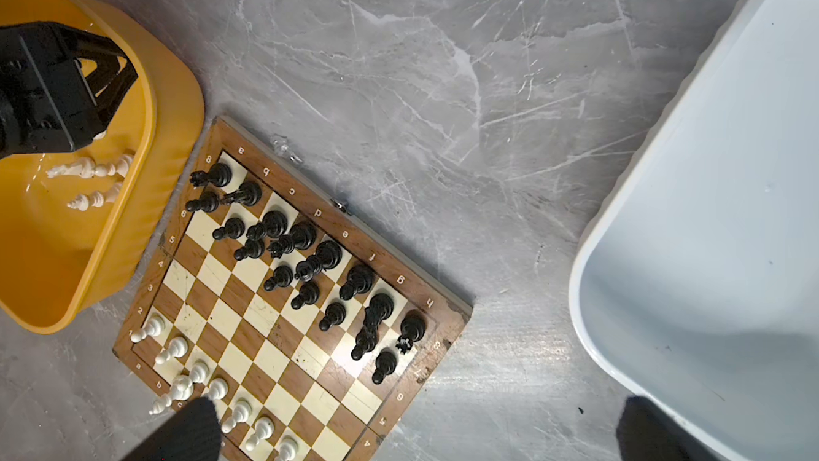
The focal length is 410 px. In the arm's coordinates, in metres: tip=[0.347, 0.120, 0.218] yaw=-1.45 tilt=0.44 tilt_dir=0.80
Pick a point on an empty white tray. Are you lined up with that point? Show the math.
Empty white tray: at (798, 208)
Spot straight below the gripper: (495, 219)
Error right in the picture ≈ 0.173 m
Error up in the picture ≈ 0.016 m
Picture right, in the arm's axes = (cos(yaw), sin(yaw)) = (cos(-1.45), sin(-1.45)) = (0.121, -0.993)
Picture up, in the arm's axes = (-sin(yaw), cos(yaw)) = (0.993, 0.121)
Move = error right * picture right + error up * picture up = 0.173 * (0.121, -0.993) + 0.016 * (0.993, 0.121) = (0.037, -0.170) m
Goal = tip + move = (0.347, 0.120) + (0.037, -0.170) = (0.384, -0.050) m
Length of the move = sqrt(0.037^2 + (-0.170)^2) = 0.174 m
Lined up (within 0.02 m)? 0.174 >= 0.02, so no
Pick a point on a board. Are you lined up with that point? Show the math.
Board: at (275, 329)
Spot straight below the gripper: (495, 219)
Error right in the picture ≈ -0.170 m
Error up in the picture ≈ -0.090 m
Picture right, in the arm's axes = (cos(yaw), sin(yaw)) = (cos(-1.45), sin(-1.45)) = (0.121, -0.993)
Picture up, in the arm's axes = (-sin(yaw), cos(yaw)) = (0.993, 0.121)
Move = error right * picture right + error up * picture up = -0.170 * (0.121, -0.993) + (-0.090) * (0.993, 0.121) = (-0.110, 0.158) m
Goal = tip + move = (0.347, 0.120) + (-0.110, 0.158) = (0.237, 0.278) m
Length of the move = sqrt((-0.110)^2 + 0.158^2) = 0.193 m
Lined up (within 0.02 m)? 0.193 >= 0.02, so no
